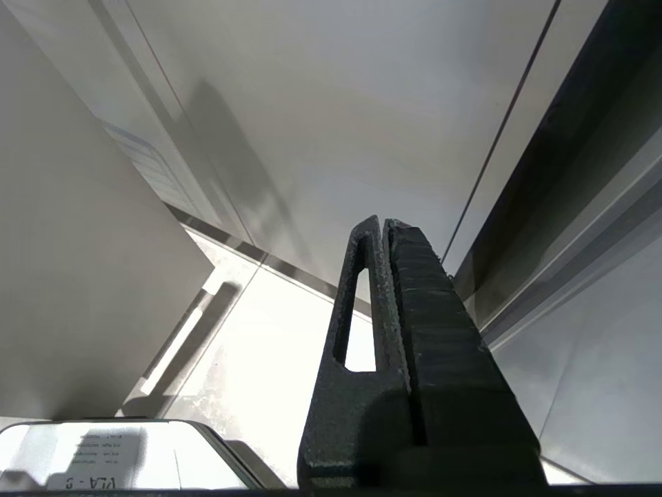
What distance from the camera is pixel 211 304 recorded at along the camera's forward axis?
0.886 metres

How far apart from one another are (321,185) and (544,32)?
29.3 centimetres

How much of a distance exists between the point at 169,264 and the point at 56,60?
295 mm

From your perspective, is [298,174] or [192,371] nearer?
[298,174]

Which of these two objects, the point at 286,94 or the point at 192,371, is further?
the point at 192,371

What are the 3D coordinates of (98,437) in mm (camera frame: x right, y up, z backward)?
(-283, -231, -545)

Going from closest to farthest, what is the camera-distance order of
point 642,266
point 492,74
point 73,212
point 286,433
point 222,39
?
point 642,266 < point 492,74 < point 222,39 < point 73,212 < point 286,433

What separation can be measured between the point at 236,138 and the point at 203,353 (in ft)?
1.609

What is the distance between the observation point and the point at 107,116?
612mm

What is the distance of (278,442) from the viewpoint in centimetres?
74.2

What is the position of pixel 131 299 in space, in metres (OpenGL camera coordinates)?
(-0.279, -0.071, -0.626)

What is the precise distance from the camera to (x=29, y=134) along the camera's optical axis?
0.389 metres

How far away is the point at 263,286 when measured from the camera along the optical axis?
885mm

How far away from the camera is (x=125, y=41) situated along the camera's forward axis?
0.426 metres

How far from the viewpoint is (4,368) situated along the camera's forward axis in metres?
0.475

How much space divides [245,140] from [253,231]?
27.6 cm

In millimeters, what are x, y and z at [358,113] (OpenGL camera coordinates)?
(21, 108, -354)

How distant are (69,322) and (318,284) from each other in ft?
1.438

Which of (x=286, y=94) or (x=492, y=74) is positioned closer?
(x=492, y=74)

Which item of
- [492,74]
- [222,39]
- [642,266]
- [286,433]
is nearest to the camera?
[642,266]

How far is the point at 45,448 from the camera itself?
0.539 m

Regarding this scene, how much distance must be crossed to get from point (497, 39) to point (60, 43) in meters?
0.477

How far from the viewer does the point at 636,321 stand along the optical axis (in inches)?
8.66
